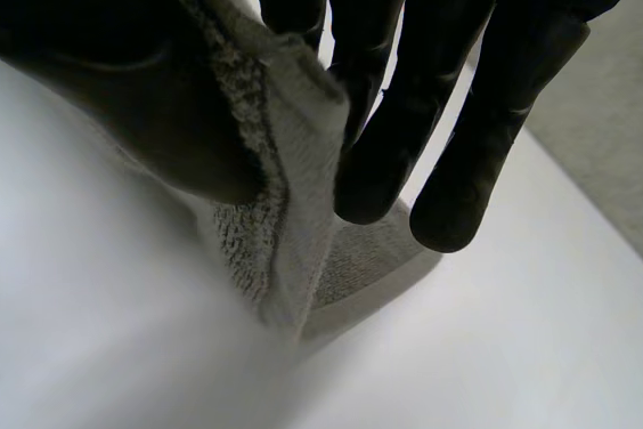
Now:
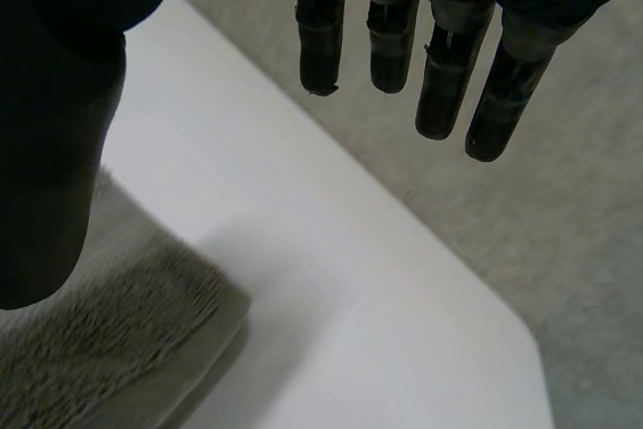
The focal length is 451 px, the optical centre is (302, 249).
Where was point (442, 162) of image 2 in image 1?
[627, 151]
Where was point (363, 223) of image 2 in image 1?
[534, 199]
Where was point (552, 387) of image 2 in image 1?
out of view
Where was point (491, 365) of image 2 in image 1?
[634, 336]
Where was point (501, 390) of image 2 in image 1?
[637, 356]
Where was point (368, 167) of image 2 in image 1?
[550, 150]
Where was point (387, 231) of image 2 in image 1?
[556, 208]
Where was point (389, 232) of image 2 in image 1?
[558, 209]
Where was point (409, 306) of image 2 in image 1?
[563, 271]
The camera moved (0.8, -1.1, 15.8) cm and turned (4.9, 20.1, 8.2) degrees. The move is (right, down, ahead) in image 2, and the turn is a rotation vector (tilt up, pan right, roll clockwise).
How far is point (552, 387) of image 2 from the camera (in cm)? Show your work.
Same point in image 1: out of view, so can't triangulate
Depth by eye ≈ 62.4 cm
